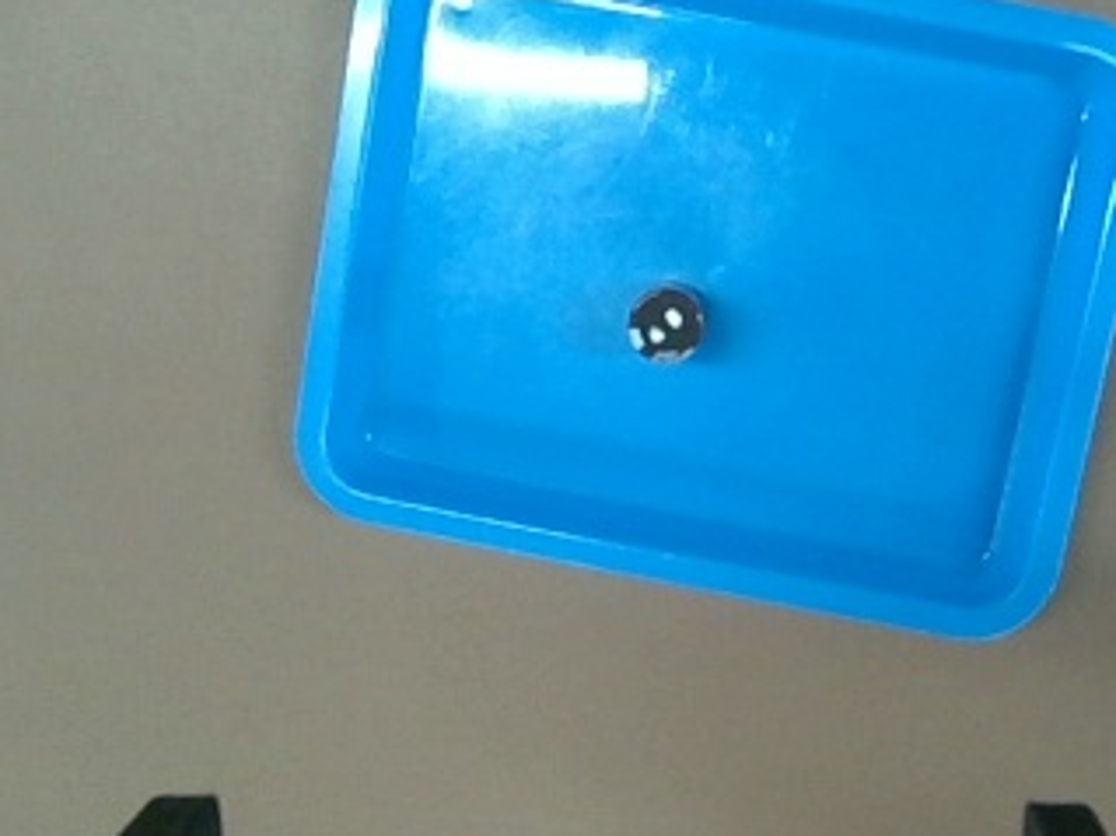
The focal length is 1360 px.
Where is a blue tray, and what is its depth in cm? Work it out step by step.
Position in the image: (722, 278)
Edges: (330, 192), (1106, 344)
Apparent size = sqrt((1106 - 330)**2 + (344 - 192)**2) = 791 px
True size ~ 33.2 cm
Distance from the camera = focal length * true size / apparent size = 1360 * 33.2 / 791 = 57.1 cm
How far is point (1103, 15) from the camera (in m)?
0.577
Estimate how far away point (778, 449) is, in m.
0.607
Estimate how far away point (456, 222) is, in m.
0.599
